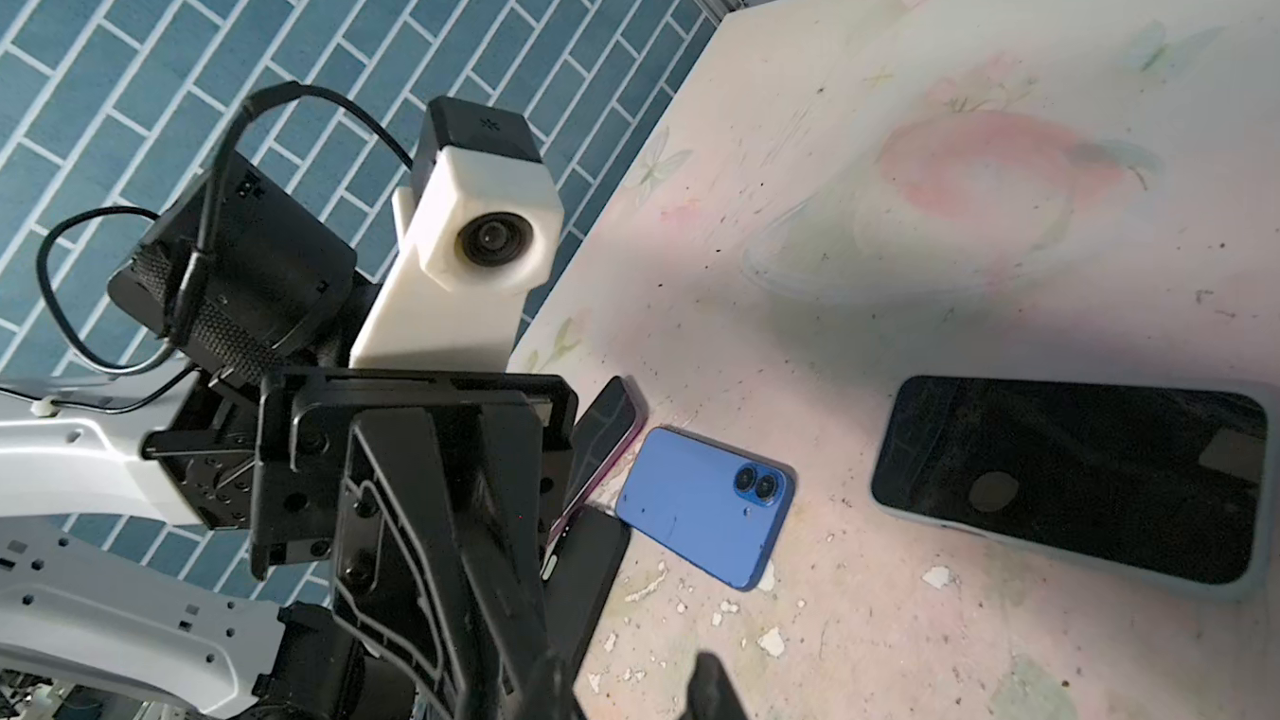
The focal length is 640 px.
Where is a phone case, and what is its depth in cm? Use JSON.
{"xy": [1078, 477], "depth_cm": 26.7}
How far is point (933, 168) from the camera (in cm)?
42.5
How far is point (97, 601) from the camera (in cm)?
38.3
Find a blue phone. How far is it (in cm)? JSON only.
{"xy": [704, 505], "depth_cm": 42.0}
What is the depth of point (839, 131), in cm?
51.8
